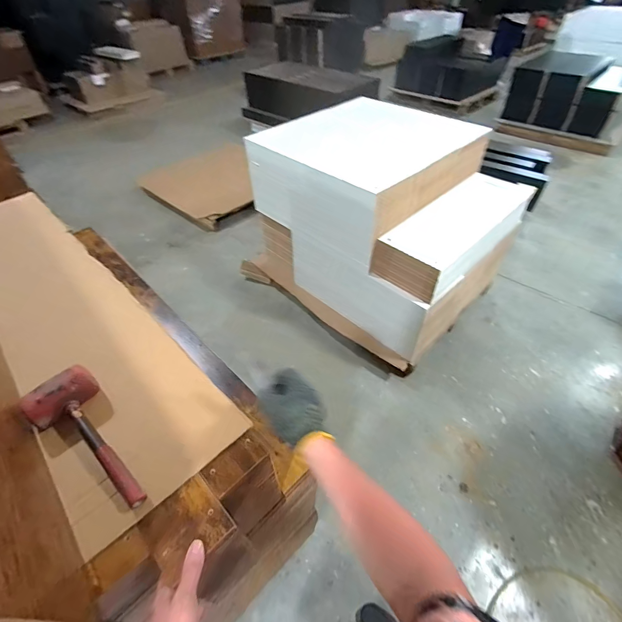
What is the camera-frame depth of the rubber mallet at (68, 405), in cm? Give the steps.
Edges: (48, 379), (138, 506)
Physical size across the line of sight ≈ 24.9 cm
Size in the image = √((138 - 48)² + (506 - 379)²) = 156 px
Focal length ≈ 350 px
Distance = focal length · physical size / size in the image = 350 · 24.9 / 156 = 55.9 cm
